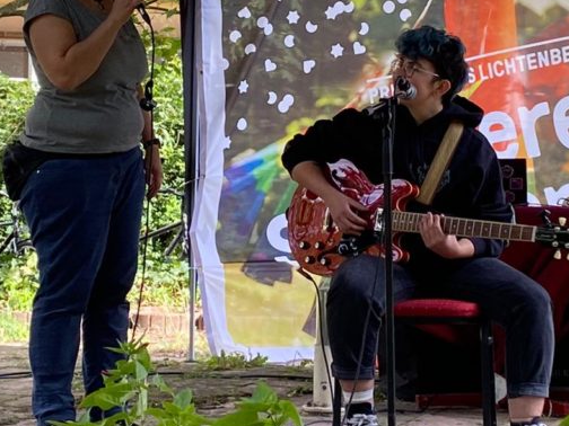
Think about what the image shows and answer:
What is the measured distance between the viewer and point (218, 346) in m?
7.08

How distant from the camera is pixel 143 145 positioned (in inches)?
190

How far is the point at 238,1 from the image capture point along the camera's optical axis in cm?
703

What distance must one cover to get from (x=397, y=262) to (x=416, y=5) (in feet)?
9.52

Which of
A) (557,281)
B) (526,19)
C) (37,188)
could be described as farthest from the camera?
(526,19)

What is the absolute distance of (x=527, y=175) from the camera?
256 inches

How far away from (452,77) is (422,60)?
14 cm

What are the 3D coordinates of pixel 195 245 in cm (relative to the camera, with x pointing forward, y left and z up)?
(708, 51, -18)

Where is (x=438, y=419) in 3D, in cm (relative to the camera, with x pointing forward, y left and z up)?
(514, -64, -86)

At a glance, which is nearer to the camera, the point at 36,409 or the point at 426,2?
the point at 36,409

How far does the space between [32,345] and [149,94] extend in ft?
3.60

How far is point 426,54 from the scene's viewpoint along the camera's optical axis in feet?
14.9

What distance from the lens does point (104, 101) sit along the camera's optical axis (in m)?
4.17

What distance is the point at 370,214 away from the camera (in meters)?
4.35

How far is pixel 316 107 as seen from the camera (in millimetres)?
7078

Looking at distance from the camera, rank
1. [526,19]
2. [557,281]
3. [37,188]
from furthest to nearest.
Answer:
[526,19] > [557,281] > [37,188]

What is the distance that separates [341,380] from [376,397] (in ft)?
4.88

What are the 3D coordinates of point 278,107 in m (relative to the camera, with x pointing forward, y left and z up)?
(7.07, 0.04, 0.61)

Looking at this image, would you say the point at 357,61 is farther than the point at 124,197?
Yes

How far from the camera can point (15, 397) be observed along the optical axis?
18.5 feet

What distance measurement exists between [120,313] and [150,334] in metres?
4.44

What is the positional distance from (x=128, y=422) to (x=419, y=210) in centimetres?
181

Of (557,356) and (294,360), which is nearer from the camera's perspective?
(557,356)
